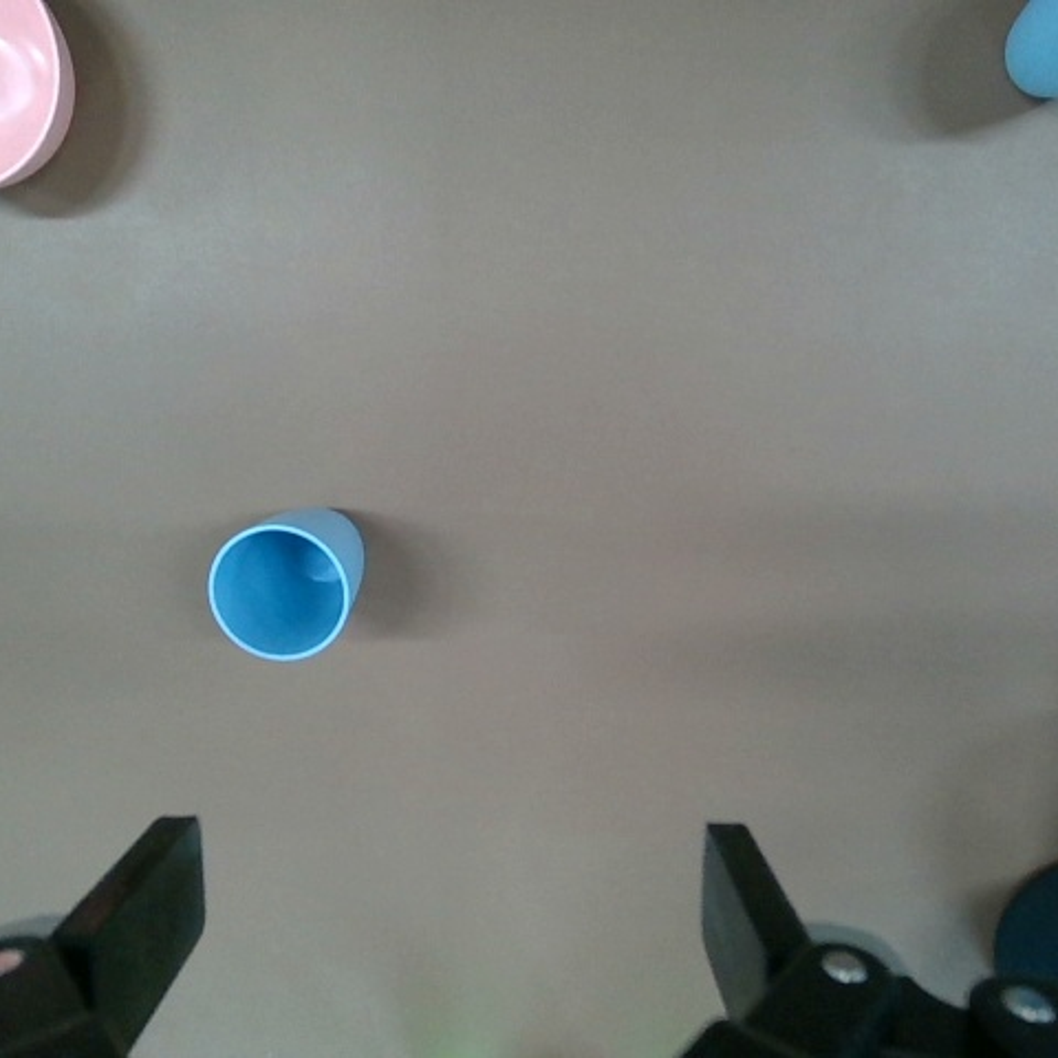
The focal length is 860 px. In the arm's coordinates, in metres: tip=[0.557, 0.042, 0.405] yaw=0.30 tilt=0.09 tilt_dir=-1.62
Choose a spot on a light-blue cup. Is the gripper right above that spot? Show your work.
Light-blue cup: at (283, 583)
Where the gripper would land: (513, 498)
Offset right in the picture ≈ -0.148 m
Offset up in the picture ≈ -0.048 m
Picture right, in the arm's axes = (cos(yaw), sin(yaw)) = (cos(0.30), sin(0.30)) = (0.955, 0.296)
Picture up, in the arm's axes = (-sin(yaw), cos(yaw)) = (-0.296, 0.955)
Move = offset right * picture right + offset up * picture up = -0.148 * (0.955, 0.296) + (-0.048) * (-0.296, 0.955) = (-0.127, -0.090) m
Goal = tip + move = (0.557, 0.042) + (-0.127, -0.090) = (0.430, -0.048) m
Distance to move = sqrt((-0.127)^2 + (-0.090)^2) = 0.156 m
Lined up (within 0.02 m)? 0.156 >= 0.02, so no
